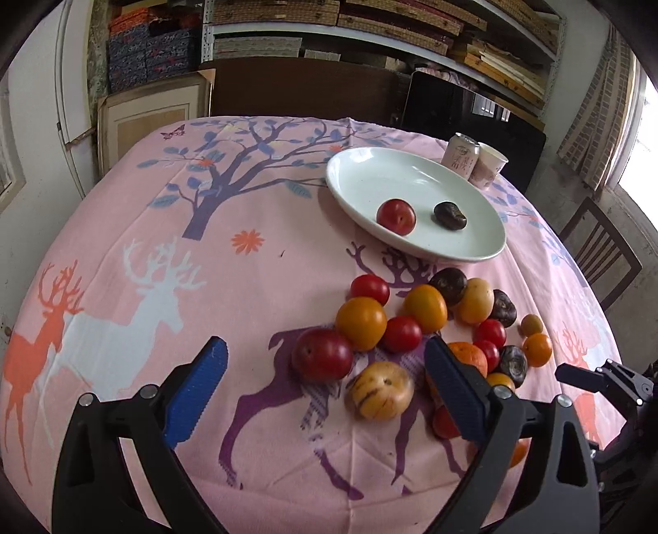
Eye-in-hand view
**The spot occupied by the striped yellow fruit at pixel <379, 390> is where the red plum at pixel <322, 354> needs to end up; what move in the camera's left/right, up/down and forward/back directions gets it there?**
34 mm to the right, 22 mm down, 8 mm back

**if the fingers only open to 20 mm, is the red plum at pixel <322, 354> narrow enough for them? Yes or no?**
No

